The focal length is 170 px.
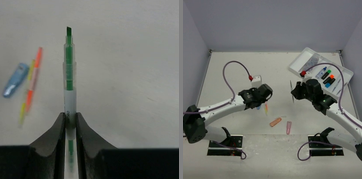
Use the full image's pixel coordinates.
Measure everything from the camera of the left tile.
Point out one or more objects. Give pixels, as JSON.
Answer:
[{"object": "thin green pen", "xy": [68, 67]}]

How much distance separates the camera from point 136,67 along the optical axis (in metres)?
0.298

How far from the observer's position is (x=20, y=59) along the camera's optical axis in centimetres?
36.4

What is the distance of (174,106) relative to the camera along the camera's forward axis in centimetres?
27.5

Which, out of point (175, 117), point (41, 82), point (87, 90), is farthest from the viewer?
point (41, 82)

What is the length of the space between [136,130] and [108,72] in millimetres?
107

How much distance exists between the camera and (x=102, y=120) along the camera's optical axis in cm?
30.0

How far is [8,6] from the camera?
1.293 feet

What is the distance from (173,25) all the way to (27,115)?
0.306 m

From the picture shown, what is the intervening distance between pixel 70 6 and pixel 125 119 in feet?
0.807

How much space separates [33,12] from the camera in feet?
1.220

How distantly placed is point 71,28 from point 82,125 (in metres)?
0.273

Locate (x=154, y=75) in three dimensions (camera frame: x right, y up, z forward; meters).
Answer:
(0.103, 0.023, 0.289)

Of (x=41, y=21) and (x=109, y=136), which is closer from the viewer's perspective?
(x=109, y=136)

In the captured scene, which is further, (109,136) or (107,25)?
(107,25)

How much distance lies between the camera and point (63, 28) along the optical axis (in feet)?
1.135

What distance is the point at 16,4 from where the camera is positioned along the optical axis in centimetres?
38.8

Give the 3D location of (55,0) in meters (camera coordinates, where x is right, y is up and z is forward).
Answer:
(-0.071, 0.189, 0.360)
